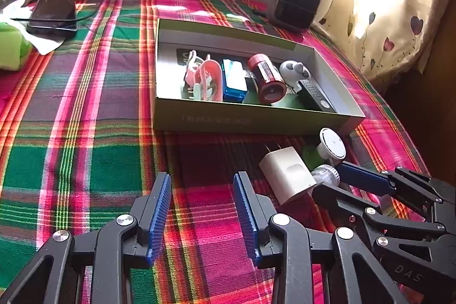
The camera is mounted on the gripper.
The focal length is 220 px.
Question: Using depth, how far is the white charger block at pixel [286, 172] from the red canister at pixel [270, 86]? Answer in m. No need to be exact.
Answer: 0.10

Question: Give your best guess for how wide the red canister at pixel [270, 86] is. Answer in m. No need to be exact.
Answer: 0.03

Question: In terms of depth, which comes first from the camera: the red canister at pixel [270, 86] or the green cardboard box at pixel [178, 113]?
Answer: green cardboard box

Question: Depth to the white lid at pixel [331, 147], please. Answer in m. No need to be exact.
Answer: 0.16

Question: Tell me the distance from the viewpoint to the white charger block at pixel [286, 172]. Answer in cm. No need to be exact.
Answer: 15

